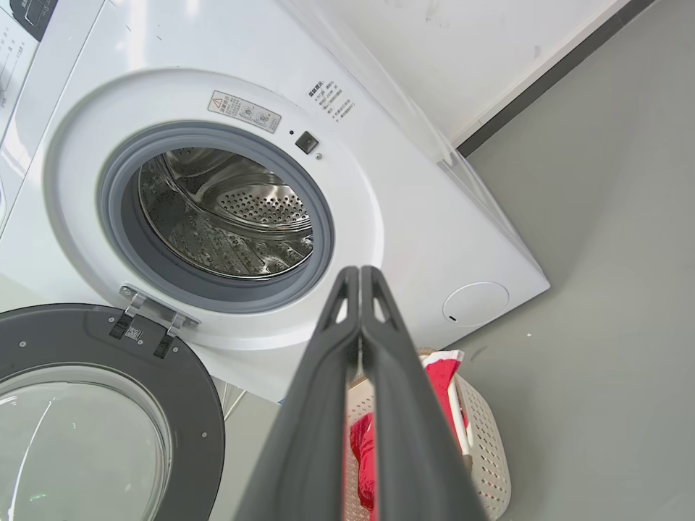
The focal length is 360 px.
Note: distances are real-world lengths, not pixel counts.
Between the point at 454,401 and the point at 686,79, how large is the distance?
2.495 ft

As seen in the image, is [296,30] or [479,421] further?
[479,421]

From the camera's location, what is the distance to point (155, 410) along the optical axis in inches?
22.42

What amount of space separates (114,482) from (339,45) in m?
0.694

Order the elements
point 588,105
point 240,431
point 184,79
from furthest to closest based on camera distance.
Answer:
1. point 240,431
2. point 588,105
3. point 184,79

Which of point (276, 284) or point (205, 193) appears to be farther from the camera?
point (205, 193)

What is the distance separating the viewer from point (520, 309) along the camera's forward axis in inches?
25.68

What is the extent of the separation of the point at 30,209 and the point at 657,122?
3.466ft

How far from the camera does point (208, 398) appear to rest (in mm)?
633

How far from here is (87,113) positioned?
1.370ft

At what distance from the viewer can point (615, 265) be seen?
56.5 centimetres

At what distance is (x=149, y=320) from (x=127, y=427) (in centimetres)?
16.6

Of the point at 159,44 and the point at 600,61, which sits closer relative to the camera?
the point at 159,44

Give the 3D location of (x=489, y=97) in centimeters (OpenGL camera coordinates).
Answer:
(38.4, 44.5, -95.6)

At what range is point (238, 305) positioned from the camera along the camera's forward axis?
0.644 m

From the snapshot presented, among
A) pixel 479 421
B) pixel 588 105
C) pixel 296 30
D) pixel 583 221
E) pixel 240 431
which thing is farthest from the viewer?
pixel 240 431

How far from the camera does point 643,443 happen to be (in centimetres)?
41.9

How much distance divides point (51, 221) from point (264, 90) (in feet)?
1.229

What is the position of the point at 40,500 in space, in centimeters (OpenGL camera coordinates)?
(-41.3, -32.3, -46.5)

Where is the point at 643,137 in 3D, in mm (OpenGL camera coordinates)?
(560, 234, -647)

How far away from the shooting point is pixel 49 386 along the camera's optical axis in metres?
0.493

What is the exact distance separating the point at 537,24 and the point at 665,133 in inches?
17.05

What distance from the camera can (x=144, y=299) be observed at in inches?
24.58
